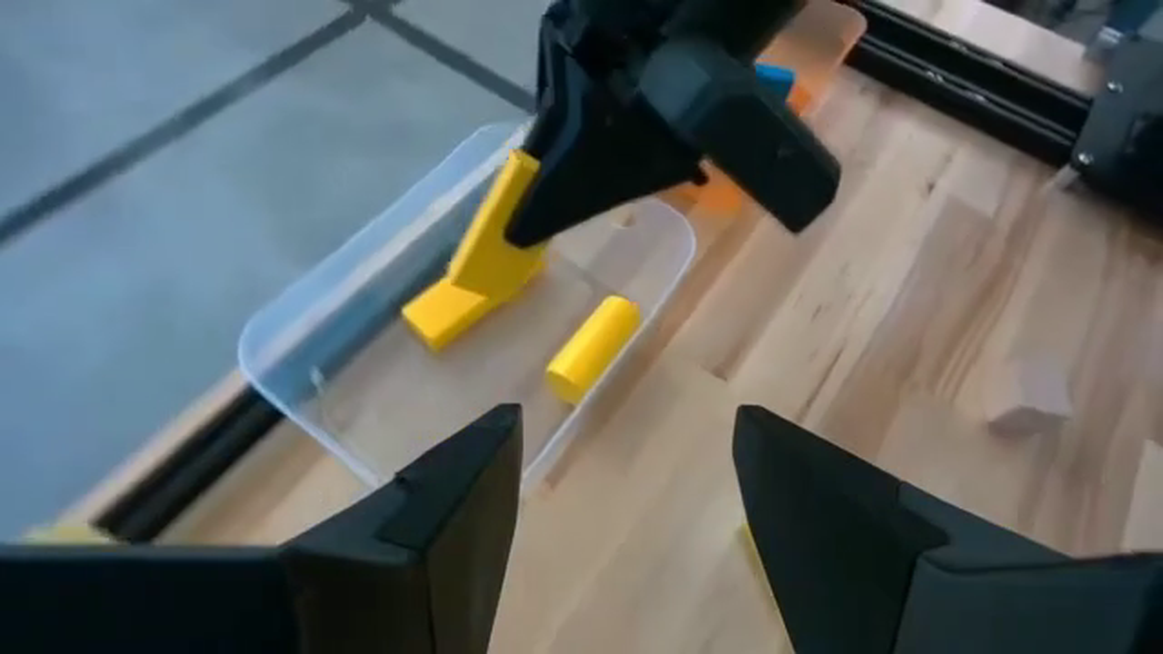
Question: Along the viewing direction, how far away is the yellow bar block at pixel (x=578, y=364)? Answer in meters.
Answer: 0.318 m

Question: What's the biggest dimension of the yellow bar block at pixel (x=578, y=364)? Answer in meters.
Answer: 0.067 m

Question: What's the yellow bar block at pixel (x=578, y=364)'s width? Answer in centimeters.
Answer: 2.6 cm

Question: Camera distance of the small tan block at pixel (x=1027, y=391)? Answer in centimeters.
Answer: 33.1 cm

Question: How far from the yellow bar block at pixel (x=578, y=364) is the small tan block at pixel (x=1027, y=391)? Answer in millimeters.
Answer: 256 mm

